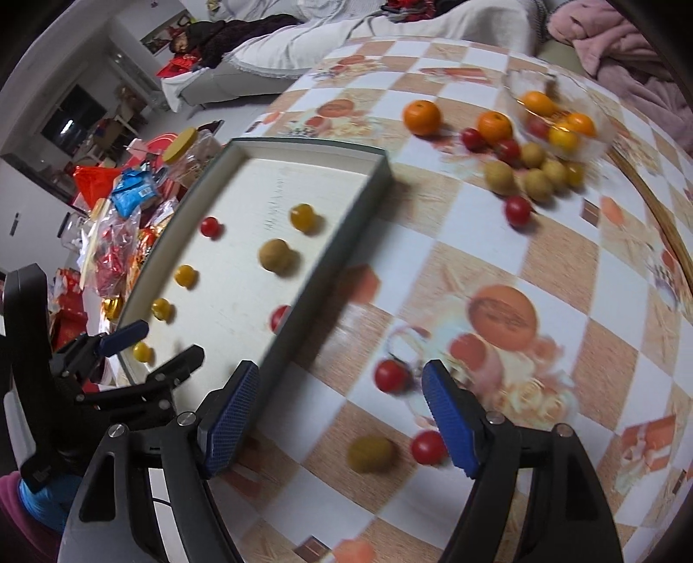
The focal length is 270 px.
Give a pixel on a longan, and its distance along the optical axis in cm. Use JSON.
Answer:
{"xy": [370, 454], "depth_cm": 13.4}

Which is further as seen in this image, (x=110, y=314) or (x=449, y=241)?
(x=110, y=314)

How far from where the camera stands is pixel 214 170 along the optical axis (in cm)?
27.1

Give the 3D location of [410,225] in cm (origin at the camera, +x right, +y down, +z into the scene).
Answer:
(5.4, -5.4, 19.3)

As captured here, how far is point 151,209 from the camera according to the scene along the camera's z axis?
22.14 inches

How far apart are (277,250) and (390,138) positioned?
16.0 centimetres

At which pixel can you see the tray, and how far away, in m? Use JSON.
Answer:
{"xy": [329, 264], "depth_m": 0.181}

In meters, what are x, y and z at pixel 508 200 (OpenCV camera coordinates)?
(0.121, -0.069, 0.155)

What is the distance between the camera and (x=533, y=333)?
0.140 metres

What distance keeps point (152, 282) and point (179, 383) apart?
173 millimetres

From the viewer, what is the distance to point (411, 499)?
131mm

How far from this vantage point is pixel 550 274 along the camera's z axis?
0.145m

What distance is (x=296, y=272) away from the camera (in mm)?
207

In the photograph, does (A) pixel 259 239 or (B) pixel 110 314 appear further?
(B) pixel 110 314

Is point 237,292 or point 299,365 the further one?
point 237,292

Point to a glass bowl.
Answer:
[598, 108]

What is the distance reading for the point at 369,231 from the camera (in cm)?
20.2

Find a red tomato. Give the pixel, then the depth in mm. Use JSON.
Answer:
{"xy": [391, 376], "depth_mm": 149}

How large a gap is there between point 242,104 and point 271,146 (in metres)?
1.991

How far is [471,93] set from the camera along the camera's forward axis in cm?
21.9

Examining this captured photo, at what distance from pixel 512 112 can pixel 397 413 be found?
27.6 cm
